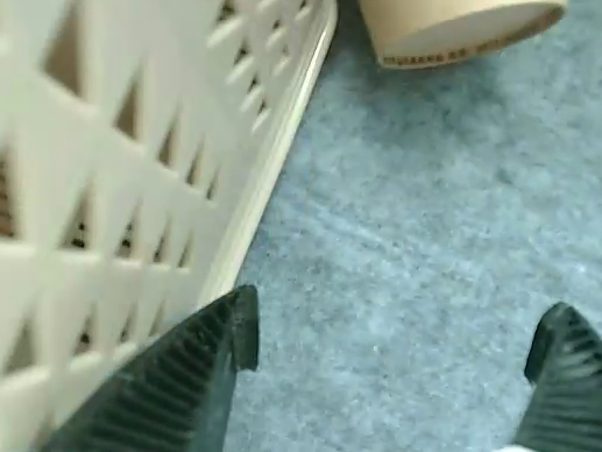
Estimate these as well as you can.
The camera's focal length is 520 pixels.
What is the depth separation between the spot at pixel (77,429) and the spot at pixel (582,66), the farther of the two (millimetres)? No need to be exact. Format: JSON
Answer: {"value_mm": 100}
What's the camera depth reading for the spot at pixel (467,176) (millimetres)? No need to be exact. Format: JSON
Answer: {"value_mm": 176}
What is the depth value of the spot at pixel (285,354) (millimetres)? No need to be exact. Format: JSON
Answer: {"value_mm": 168}
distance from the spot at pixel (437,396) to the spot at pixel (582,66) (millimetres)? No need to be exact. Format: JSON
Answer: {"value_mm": 123}
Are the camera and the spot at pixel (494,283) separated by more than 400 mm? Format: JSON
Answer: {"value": false}
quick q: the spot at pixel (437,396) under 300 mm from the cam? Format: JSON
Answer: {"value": true}
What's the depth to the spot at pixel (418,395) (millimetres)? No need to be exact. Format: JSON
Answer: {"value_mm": 167}
